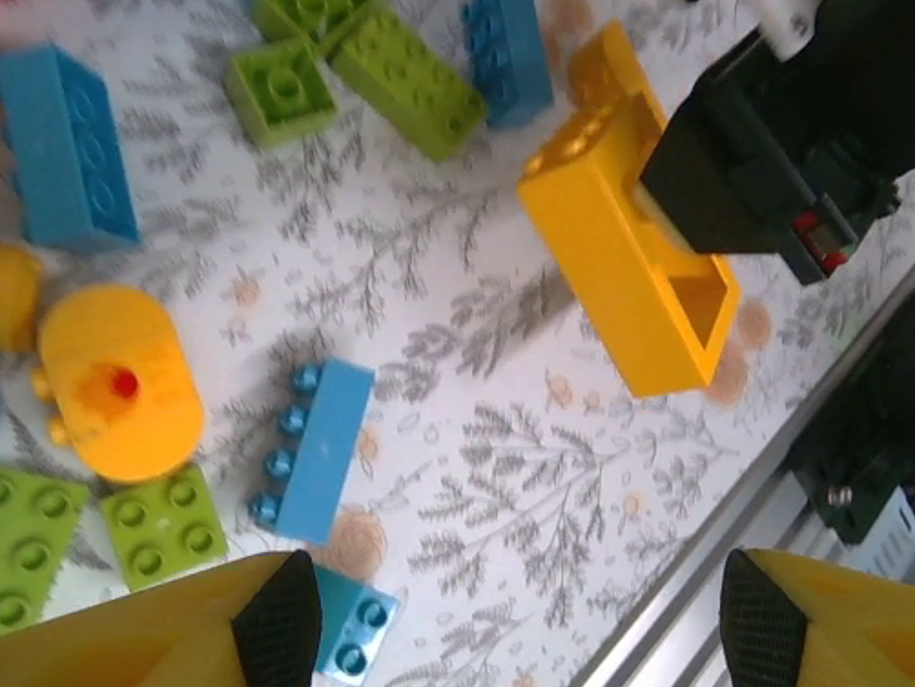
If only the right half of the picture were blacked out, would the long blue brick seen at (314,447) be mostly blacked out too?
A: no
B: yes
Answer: A
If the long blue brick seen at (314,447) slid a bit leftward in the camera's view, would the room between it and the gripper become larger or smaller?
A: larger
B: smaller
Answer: A
